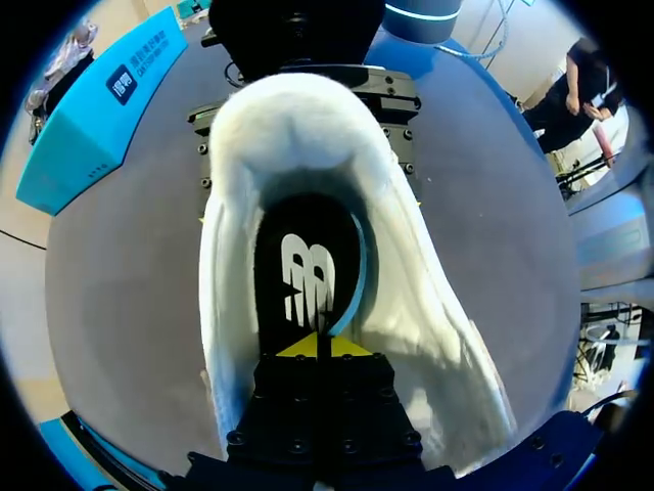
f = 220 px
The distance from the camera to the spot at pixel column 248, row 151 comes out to 5 centimeters.
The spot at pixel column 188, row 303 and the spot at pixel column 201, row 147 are 11 centimeters apart.
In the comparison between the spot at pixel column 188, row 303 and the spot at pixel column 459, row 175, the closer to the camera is the spot at pixel column 188, row 303.
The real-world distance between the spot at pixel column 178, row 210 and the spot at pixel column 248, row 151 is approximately 15 centimeters.
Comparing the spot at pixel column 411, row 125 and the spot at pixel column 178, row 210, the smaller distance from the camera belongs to the spot at pixel column 178, row 210.
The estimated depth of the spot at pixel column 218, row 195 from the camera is 6 centimeters.
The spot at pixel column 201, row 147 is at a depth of 10 centimeters.
